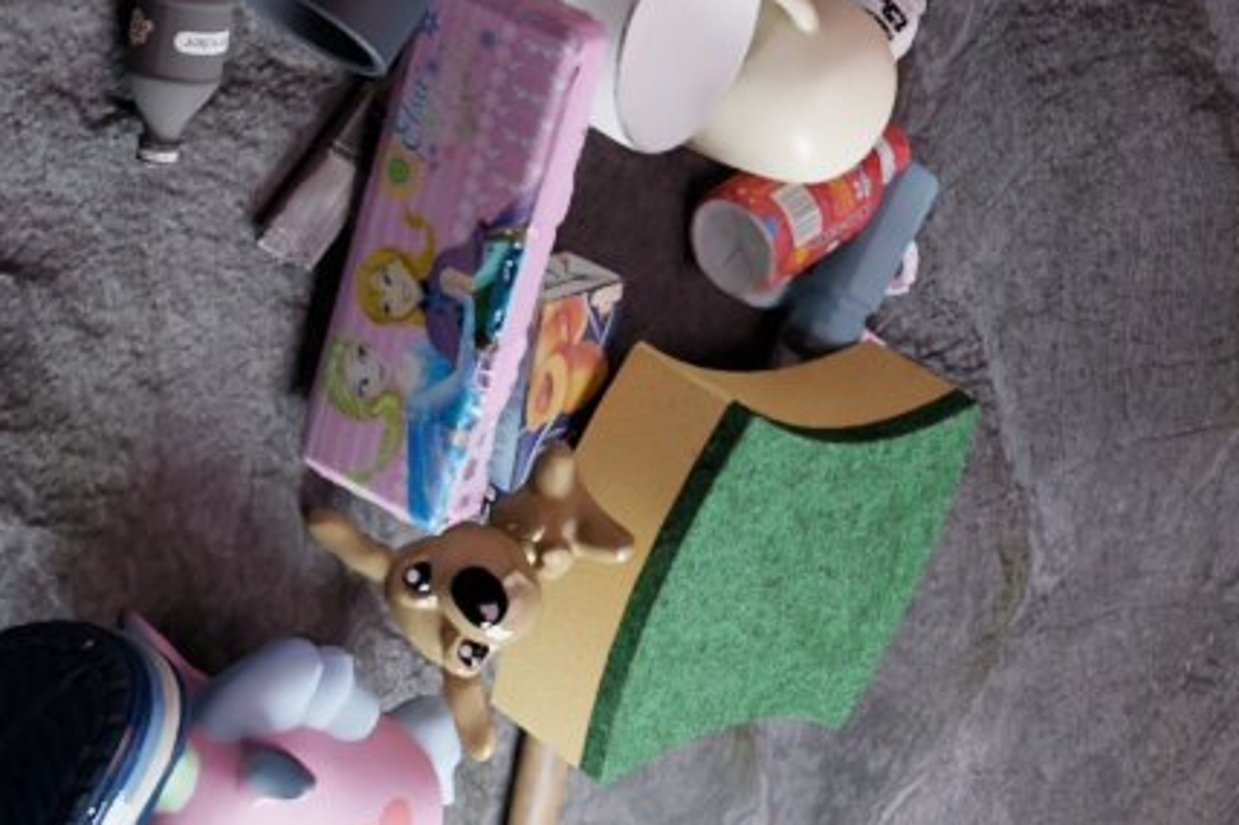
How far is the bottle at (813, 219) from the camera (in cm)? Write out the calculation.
Endpoints: (706, 278), (891, 125)
Actual size ≈ 12.4 cm
Size in pixels = √((891 − 706)² + (278 − 125)²) = 240 px
Focal length ≈ 2660 px
Depth = focal length × actual size / size in pixels = 2660 × 12.4 / 240 = 137.4 cm
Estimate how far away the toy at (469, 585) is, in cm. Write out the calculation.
Endpoints: (312, 507), (488, 759)
Actual size ≈ 13.5 cm
Size in pixels = √((488 − 312)² + (759 − 507)²) = 307 px
Depth = focal length × actual size / size in pixels = 2660 × 13.5 / 307 = 117.0 cm
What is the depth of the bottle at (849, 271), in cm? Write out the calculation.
Endpoints: (938, 183), (784, 344)
Actual size ≈ 12.1 cm
Size in pixels = √((938 − 784)² + (344 − 183)²) = 223 px
Depth = focal length × actual size / size in pixels = 2660 × 12.1 / 223 = 144.3 cm
